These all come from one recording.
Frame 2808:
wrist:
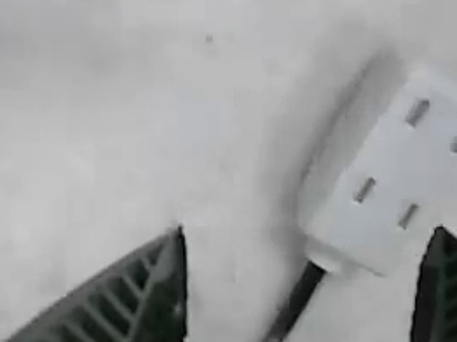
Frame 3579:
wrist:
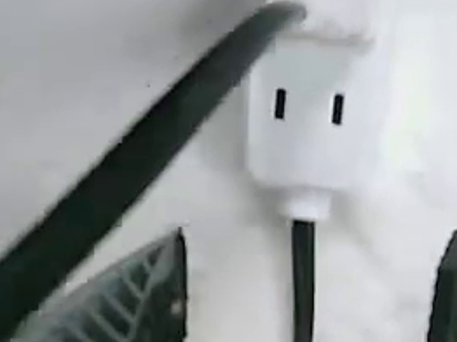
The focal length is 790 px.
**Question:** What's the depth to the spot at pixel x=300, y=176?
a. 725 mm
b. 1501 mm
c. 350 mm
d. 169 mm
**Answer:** d.

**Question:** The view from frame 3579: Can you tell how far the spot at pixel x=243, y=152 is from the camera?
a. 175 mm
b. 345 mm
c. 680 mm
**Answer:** a.

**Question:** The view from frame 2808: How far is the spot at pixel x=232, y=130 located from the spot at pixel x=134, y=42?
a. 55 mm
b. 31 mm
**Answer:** b.

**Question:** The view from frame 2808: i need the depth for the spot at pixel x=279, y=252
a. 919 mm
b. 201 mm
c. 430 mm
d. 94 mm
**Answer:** b.

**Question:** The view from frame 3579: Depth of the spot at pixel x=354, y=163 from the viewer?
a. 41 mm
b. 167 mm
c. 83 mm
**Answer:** b.

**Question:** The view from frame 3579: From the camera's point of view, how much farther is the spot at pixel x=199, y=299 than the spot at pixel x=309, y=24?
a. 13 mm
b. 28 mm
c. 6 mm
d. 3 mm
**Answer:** b.

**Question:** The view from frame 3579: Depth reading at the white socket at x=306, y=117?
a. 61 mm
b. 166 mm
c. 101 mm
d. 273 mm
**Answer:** b.

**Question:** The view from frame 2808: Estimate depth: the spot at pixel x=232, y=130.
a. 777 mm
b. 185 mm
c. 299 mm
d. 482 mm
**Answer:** b.

